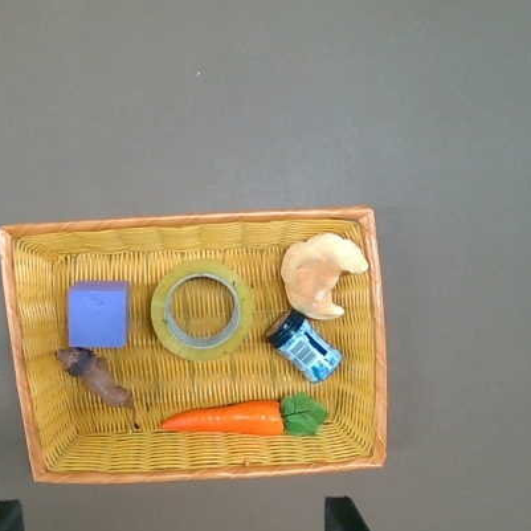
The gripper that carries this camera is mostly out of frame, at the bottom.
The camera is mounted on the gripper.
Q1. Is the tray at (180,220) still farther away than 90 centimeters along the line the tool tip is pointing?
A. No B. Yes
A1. A

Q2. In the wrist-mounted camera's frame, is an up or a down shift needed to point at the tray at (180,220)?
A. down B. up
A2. B

